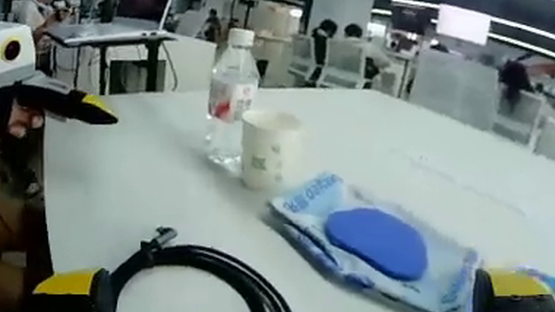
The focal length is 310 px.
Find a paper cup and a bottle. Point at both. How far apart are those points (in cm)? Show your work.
Paper cup: at (273, 136), depth ≈ 33.2 cm
Bottle: at (233, 87), depth ≈ 37.3 cm
Difference across the image ≈ 7.9 cm
Depth difference = 37.3 - 33.2 = 4.1 cm
Straight-line distance = √(difference across the image² + depth difference²) = √(7.9² + 4.1²) = 8.9 cm
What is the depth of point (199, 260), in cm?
22.9
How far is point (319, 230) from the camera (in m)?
0.287
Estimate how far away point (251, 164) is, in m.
0.353
